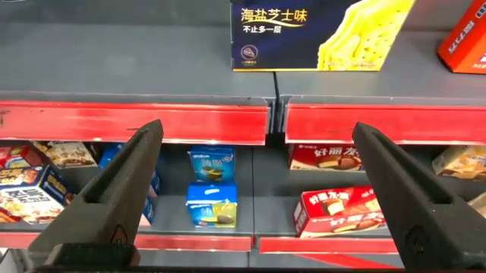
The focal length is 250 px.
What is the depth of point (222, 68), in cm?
27.6
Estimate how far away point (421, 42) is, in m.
0.31
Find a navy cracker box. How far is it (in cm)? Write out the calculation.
Pixel: (302, 35)
Endpoints: (231, 35), (396, 35)
Span in pixels = 396 - 231 = 165 px
True span ≈ 15.7 cm
Distance = focal length * true span / span in pixels = 250 * 15.7 / 165 = 23.8 cm
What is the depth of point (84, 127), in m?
0.25
